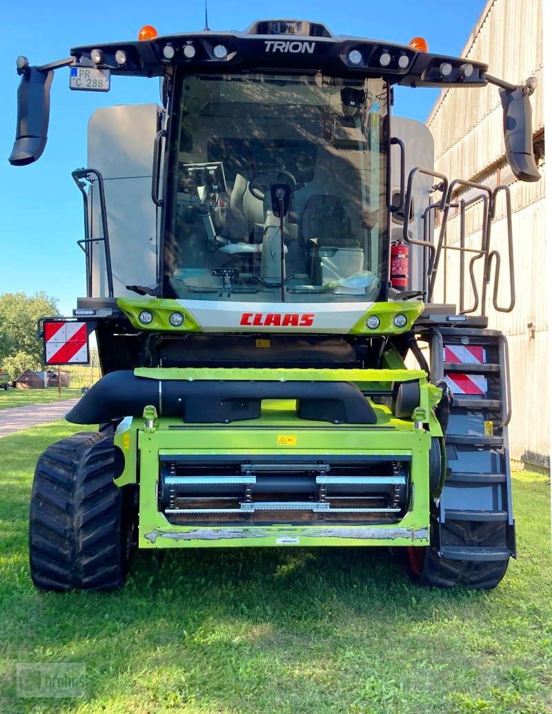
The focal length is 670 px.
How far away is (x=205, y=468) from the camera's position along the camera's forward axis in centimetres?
371

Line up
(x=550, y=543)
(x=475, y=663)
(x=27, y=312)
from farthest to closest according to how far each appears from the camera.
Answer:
(x=27, y=312)
(x=550, y=543)
(x=475, y=663)

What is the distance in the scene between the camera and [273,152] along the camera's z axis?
4.25m

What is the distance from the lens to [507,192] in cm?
425

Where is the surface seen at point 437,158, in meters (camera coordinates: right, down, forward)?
(3.18, -3.91, 13.13)

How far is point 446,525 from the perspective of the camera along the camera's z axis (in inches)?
155

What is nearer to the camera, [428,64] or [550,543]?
[428,64]

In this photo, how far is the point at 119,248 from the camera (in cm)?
546

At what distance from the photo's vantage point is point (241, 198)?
425 centimetres

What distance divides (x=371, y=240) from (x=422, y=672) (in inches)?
100

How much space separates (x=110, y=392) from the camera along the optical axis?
12.0 ft

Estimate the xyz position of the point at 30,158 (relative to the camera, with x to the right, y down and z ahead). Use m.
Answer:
(-1.36, -1.10, 3.70)

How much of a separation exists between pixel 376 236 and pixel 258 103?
3.66ft

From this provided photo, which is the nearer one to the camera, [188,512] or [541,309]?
[188,512]

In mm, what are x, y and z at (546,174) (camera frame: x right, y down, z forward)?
(3470, -2343, 8555)

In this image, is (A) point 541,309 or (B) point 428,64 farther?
(A) point 541,309

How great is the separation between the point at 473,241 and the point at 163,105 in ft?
27.0

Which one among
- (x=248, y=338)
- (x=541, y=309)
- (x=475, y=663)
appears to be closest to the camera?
(x=475, y=663)

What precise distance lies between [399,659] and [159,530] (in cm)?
133

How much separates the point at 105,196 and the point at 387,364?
108 inches

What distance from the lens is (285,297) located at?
163 inches

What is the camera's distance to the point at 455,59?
4.18 metres

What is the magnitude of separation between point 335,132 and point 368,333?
51.2 inches
